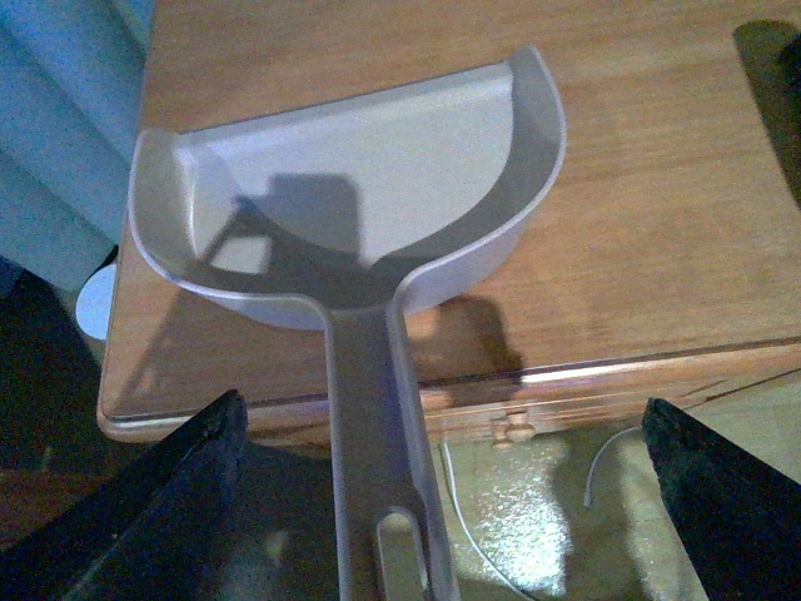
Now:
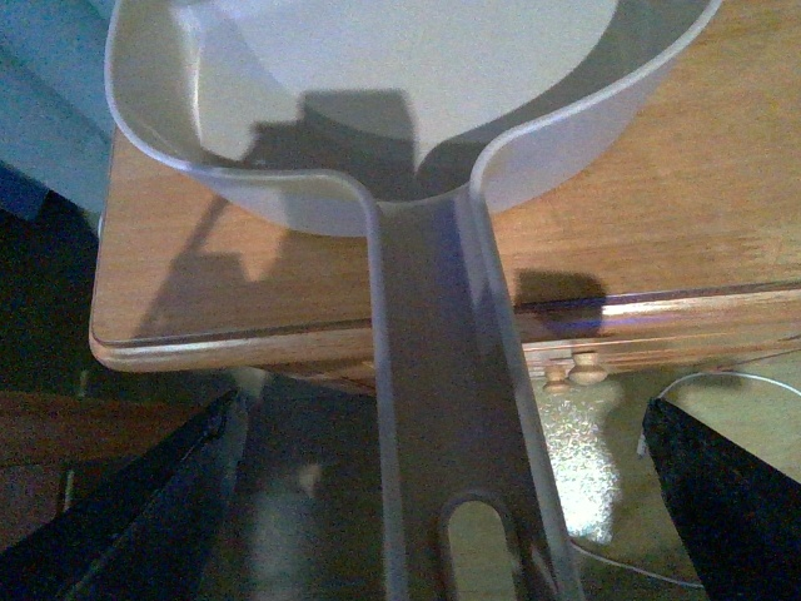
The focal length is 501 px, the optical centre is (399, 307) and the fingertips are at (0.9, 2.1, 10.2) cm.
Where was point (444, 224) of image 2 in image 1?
[378, 326]
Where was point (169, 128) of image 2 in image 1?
[173, 247]
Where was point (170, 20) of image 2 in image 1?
[174, 160]
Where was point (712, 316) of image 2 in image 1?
[587, 382]
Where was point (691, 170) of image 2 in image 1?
[563, 277]
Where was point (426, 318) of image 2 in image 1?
[365, 391]
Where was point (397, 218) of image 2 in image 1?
[343, 321]
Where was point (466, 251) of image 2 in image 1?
[392, 345]
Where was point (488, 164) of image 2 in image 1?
[403, 292]
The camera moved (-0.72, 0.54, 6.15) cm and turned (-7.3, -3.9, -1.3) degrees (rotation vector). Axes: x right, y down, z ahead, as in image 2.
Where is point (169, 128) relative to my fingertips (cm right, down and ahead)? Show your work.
In image 1: (173, 247)
Lens distortion: small
With the camera's turn undone = (173, 247) rotated by (7.3, 3.9, 1.3) degrees = (210, 179)
Disparity in y = 179 - 128 = 51 px
Pixels from centre = 179 - 307 = -128 px
Depth = (focal length × move down - pixels from centre × move ahead) / disparity = (501 × 0.54 - (-128) × 6.15) / 51 = (270.54 - (-787.2)) / 51 = 1057.74 / 51 = 20.7 cm
Right of the camera = (x - centre x) × depth / focal length = (169 - 399) × 20.7 / 501 = -9.5 cm
Down from the camera = (y - centre y) × depth / focal length = (128 - 307) × 20.7 / 501 = -7.4 cm
From the fingertips = (right, down, depth) - fingertips = (-9.5, -7.4, 20.7) - (0.9, 2.1, 10.2) = (-10.4, -9.5, 10.5) cm
Between the fingers? no
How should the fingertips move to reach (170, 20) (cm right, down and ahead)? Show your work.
In image 1: (174, 160)
Lens distortion: small
With the camera's turn undone = (174, 160) rotated by (7.3, 3.9, 1.3) degrees = (209, 88)
Disparity in y = 88 - 20 = 68 px
Pixels from centre = 88 - 307 = -219 px
Depth = (focal length × move down - pixels from centre × move ahead) / disparity = (501 × 0.54 - (-219) × 6.15) / 68 = (270.54 - (-1346.85)) / 68 = 1617.39 / 68 = 23.8 cm
Right of the camera ≈ -11.0 cm
Down from the camera ≈ -13.8 cm
From the fingertips = (right, down, depth) - fingertips = (-11.0, -13.8, 23.8) - (0.9, 2.1, 10.2) = (-11.9, -15.9, 13.6) cm
Between the fingers? no
